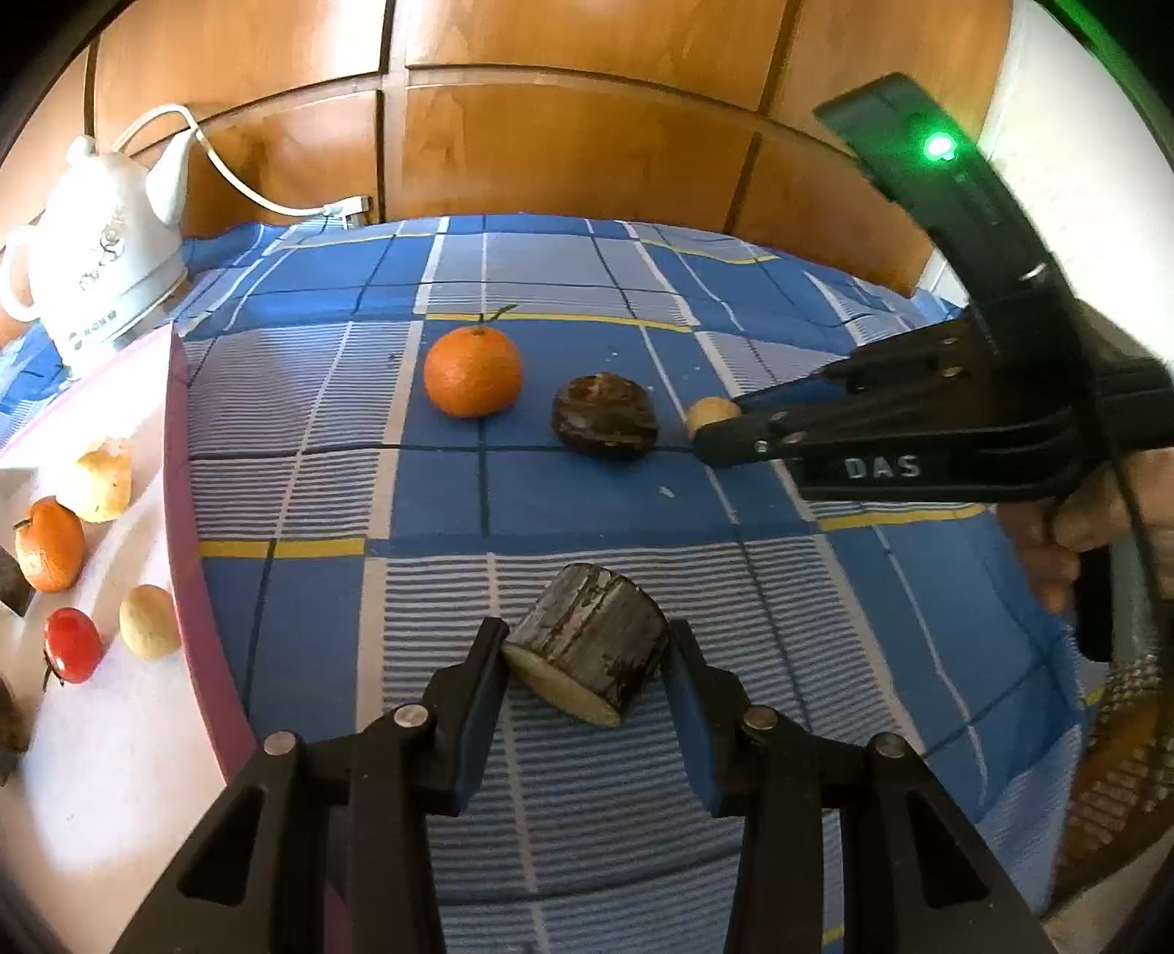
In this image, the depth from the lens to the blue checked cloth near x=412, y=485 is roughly 6.3 in.
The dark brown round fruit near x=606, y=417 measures 1.7 in across.
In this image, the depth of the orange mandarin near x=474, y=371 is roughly 6.6 in.
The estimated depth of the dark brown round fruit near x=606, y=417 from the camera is 6.7 in.
